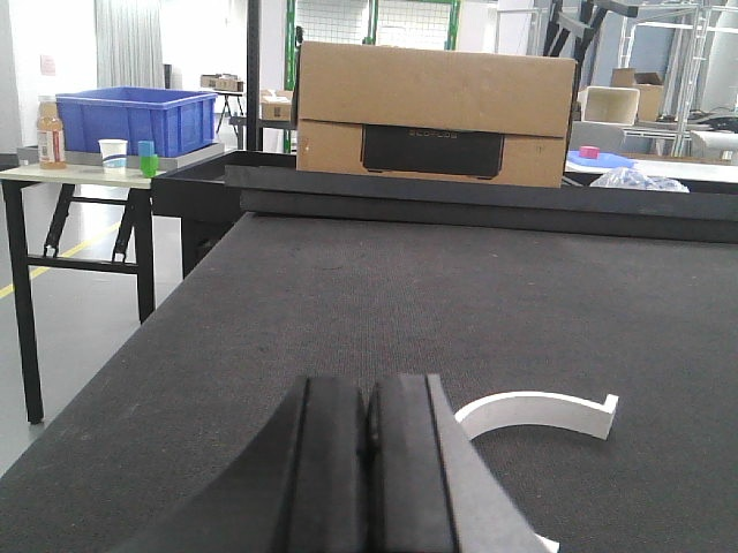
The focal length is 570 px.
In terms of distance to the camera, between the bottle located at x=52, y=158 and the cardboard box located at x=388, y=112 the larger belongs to the bottle.
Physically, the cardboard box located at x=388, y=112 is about 1.4 feet in length.
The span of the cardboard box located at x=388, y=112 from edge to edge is 0.7 feet.
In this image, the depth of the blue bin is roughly 4.8 feet.
